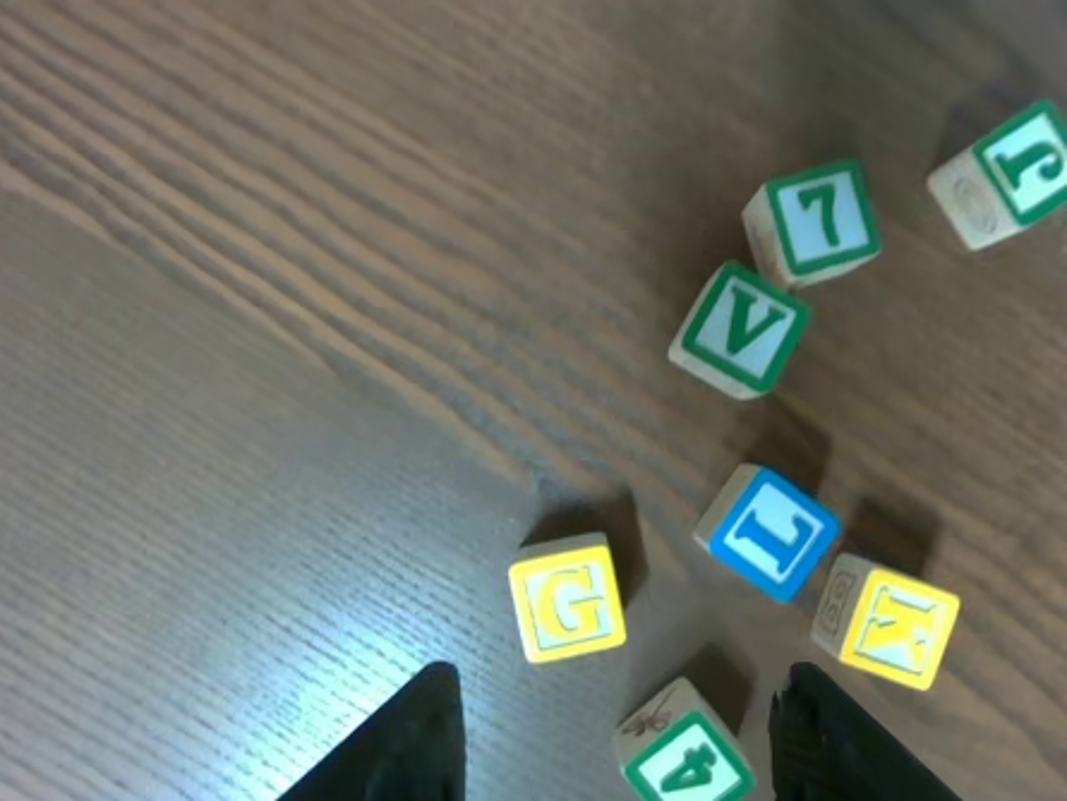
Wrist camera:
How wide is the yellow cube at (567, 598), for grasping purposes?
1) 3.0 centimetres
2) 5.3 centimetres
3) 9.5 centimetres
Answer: 1
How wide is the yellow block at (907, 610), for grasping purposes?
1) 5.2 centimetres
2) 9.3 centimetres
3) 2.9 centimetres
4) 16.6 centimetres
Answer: 3
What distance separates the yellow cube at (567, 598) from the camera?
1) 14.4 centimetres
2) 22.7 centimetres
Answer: 2
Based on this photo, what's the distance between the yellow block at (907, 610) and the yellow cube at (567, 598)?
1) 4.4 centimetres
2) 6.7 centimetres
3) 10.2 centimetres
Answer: 3
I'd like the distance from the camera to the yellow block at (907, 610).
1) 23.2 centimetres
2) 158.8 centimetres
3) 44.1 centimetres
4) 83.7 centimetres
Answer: 1
